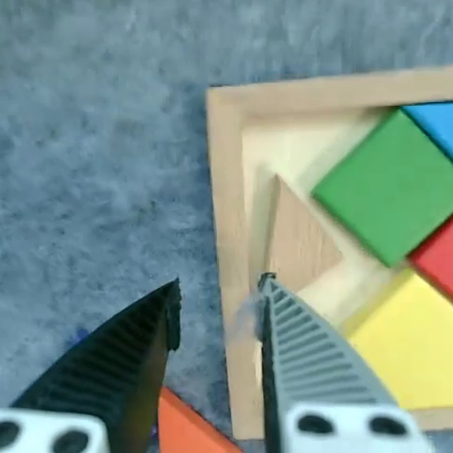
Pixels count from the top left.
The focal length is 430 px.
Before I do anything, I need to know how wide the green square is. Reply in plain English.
3.4 centimetres or so.
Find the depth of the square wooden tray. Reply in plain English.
Its depth is about 13.6 centimetres.
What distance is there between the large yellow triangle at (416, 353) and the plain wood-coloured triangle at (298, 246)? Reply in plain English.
Around 5.1 centimetres, point to point.
